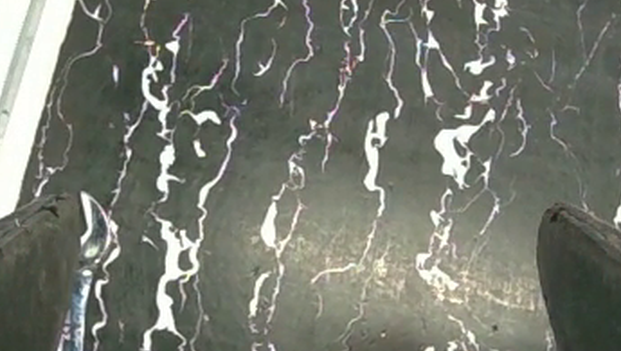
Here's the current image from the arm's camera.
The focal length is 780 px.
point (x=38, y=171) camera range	0.46m.
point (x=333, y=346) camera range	0.47m.
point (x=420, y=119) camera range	0.51m.
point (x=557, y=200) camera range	0.52m.
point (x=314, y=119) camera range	0.50m.
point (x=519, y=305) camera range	0.50m.
